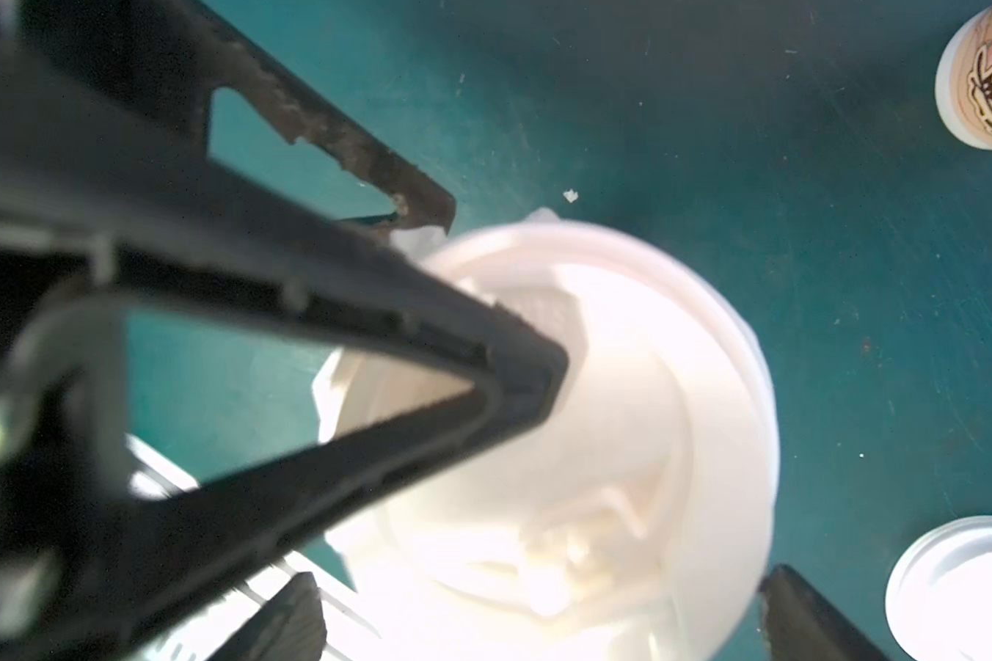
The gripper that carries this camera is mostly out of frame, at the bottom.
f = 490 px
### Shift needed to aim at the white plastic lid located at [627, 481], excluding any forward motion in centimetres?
right 2 centimetres; up 2 centimetres

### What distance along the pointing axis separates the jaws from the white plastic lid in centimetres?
~1 centimetre

